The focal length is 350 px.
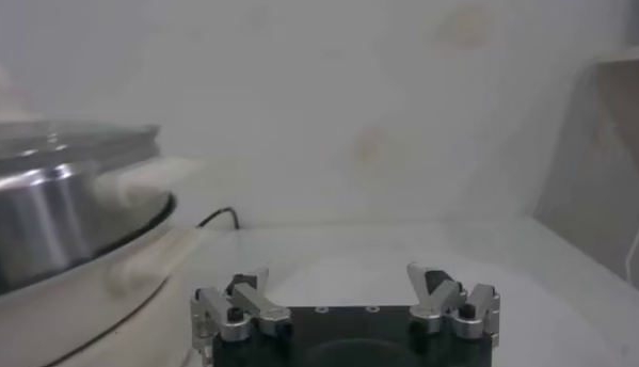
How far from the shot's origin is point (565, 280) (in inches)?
16.25

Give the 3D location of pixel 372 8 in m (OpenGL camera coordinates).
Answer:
(0.081, 0.267, -0.539)

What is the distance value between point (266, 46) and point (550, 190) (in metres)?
0.55

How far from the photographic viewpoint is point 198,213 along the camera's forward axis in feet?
2.14

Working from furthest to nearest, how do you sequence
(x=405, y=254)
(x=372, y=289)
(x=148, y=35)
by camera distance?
(x=148, y=35) → (x=405, y=254) → (x=372, y=289)

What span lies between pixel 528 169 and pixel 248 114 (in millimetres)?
495

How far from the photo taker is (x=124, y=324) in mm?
254

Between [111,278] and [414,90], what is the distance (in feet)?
1.63

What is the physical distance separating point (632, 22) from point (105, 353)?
0.79 metres

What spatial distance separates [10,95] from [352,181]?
0.61 meters

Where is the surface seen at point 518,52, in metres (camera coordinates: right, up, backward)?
(0.316, 0.207, -0.555)

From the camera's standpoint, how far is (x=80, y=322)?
0.747 feet

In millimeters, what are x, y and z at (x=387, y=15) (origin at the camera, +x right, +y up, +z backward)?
(105, 257, -542)

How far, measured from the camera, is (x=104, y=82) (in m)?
0.59

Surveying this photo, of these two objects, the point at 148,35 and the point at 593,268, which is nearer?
the point at 593,268

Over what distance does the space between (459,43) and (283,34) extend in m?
0.28

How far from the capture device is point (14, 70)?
23.43 inches

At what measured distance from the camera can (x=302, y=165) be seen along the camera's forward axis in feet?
2.02

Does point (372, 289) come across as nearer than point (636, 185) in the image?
Yes

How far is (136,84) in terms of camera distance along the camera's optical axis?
1.941ft

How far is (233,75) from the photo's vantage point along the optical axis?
57.5 cm

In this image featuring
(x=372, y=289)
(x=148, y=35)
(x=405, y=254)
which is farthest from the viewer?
(x=148, y=35)

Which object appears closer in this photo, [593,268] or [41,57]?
[593,268]
